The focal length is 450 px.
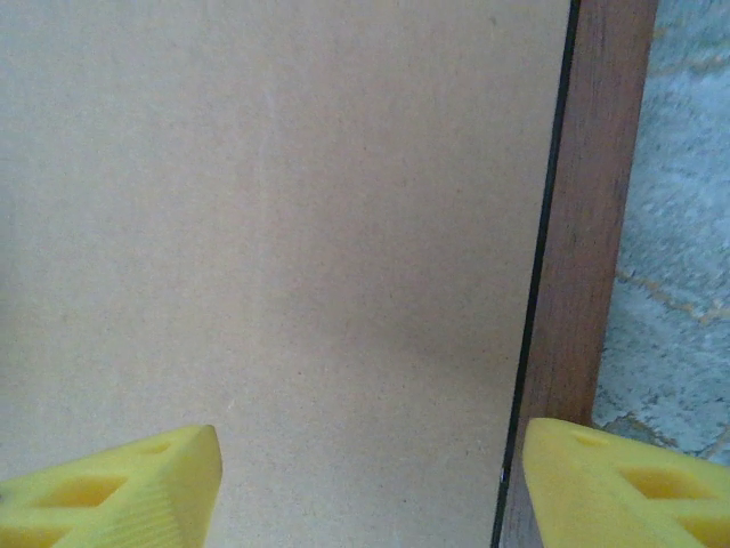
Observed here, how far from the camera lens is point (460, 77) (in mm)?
120

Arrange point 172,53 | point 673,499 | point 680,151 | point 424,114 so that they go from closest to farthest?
point 673,499 → point 680,151 → point 424,114 → point 172,53

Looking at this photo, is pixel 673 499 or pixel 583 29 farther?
pixel 583 29

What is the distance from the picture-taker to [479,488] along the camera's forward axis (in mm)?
119

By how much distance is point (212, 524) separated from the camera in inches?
6.63

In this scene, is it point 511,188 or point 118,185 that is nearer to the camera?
point 511,188

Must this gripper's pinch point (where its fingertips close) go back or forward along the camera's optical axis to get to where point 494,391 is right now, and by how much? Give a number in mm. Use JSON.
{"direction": "forward", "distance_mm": 24}

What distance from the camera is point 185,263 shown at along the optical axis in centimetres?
17.5

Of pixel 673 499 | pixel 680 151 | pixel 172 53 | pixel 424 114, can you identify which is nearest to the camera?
pixel 673 499

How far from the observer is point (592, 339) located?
0.107 meters

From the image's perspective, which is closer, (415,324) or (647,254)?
(647,254)

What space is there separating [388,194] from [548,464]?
0.267ft

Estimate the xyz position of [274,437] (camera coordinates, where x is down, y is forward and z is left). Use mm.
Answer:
(56, 153, 32)

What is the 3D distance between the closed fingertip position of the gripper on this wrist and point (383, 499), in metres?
0.051

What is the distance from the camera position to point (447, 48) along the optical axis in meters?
0.122

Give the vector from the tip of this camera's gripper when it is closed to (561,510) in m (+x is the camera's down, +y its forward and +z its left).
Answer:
(0.006, -0.016, -0.033)

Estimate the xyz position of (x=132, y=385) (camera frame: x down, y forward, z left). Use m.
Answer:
(0.048, 0.191, 0.101)

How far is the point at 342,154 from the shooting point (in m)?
0.139

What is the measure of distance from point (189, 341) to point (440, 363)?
0.337 ft

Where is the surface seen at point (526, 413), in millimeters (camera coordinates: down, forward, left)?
(36, 113, -41)

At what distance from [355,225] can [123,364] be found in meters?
0.130

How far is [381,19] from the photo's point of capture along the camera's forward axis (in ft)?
0.433

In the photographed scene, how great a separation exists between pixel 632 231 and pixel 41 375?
267 millimetres

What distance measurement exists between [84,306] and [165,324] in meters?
0.058

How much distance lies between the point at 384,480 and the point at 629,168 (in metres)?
0.107

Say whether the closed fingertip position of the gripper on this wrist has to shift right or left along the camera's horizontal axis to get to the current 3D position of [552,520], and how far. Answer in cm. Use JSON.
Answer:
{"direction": "right", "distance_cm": 3.3}

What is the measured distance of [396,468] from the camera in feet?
0.430
